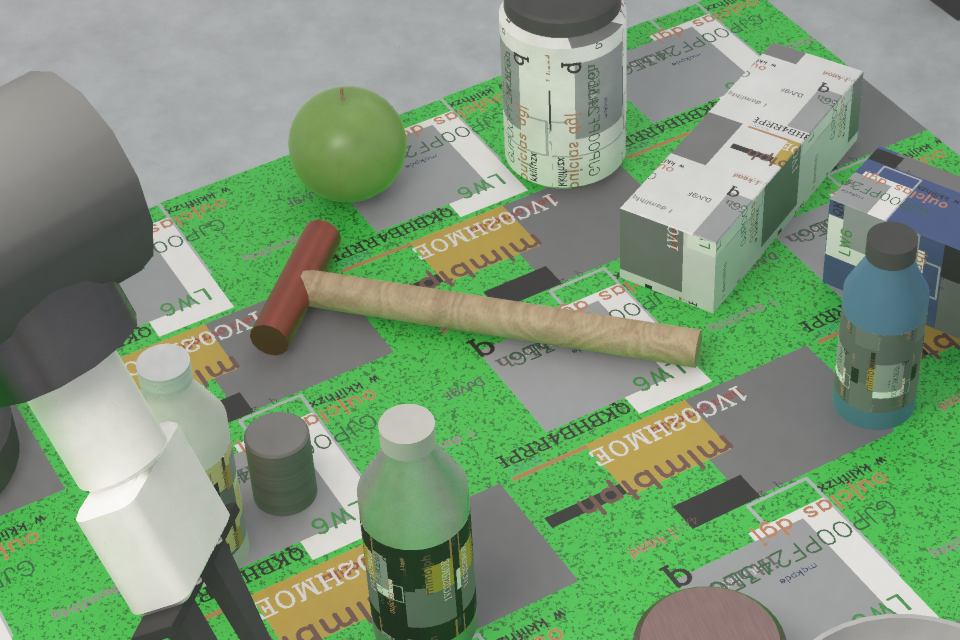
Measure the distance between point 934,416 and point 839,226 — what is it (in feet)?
0.471

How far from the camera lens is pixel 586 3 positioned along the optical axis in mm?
1432

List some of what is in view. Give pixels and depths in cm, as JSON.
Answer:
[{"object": "box", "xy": [739, 176], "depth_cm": 142.0}]

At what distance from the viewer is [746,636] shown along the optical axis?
45.95 inches

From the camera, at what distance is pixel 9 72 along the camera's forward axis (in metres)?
3.009

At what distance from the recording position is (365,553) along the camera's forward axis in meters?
1.172

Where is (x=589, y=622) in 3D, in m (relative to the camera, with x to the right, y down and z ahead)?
(0.063, 0.175, 1.224)

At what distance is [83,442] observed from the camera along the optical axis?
95.6 centimetres

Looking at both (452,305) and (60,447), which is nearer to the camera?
(60,447)

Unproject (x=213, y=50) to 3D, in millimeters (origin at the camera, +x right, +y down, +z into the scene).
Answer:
(-380, -385, 3027)

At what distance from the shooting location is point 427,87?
293.9 cm

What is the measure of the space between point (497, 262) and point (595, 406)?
0.156 meters

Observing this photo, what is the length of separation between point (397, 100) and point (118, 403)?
199.2 centimetres

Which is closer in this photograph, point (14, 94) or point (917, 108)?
point (14, 94)

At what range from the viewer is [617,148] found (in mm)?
1510

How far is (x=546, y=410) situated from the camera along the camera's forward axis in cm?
135.3

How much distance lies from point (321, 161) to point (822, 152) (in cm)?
35.1

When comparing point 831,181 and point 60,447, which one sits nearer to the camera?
point 60,447
